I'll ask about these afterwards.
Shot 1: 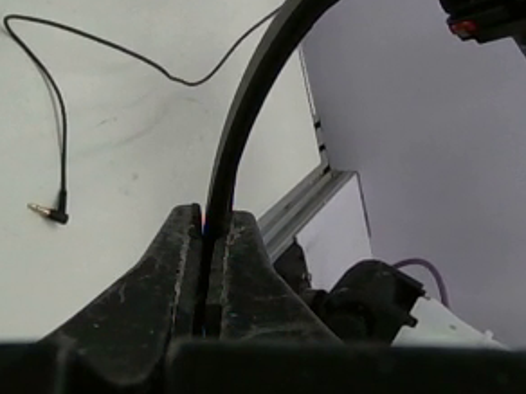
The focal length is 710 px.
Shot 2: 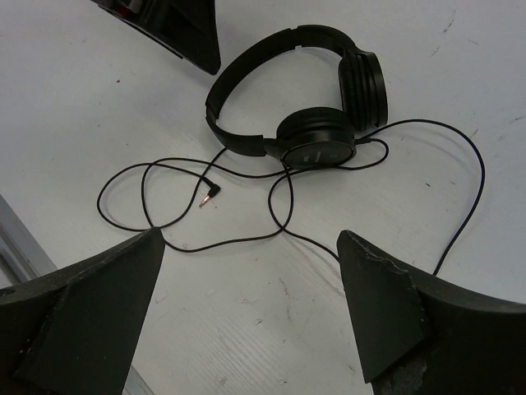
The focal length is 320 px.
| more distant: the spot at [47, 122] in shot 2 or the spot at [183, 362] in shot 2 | spot at [47, 122] in shot 2 |
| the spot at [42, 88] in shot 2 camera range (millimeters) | 412 |
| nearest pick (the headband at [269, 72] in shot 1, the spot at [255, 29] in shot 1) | headband at [269, 72] in shot 1 |
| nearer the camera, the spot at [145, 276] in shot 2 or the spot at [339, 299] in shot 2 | spot at [145, 276] in shot 2 |
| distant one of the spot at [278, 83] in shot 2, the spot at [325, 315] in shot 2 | spot at [278, 83] in shot 2 |
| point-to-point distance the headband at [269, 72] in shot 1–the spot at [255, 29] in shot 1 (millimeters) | 612 |
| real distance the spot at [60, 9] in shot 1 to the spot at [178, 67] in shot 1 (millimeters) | 140 |
